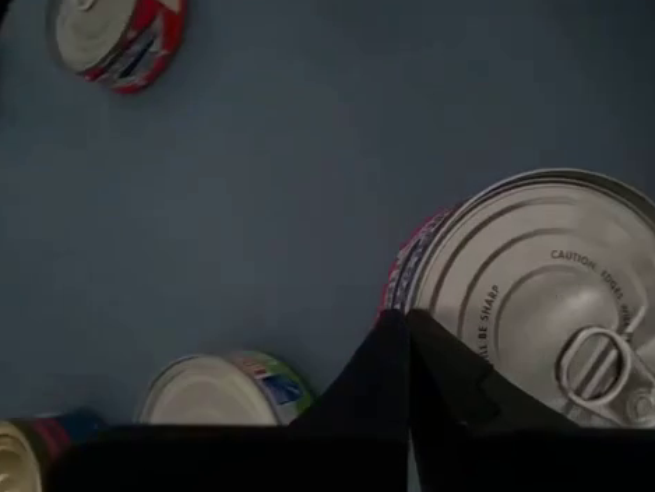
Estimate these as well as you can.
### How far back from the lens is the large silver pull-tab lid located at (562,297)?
Approximately 4.3 inches

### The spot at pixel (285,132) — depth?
Approximately 8.8 inches

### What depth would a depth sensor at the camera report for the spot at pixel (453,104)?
Approximately 7.1 inches

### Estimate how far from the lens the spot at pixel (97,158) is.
Approximately 11.8 inches

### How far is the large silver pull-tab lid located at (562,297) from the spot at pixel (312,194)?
Approximately 5.0 inches

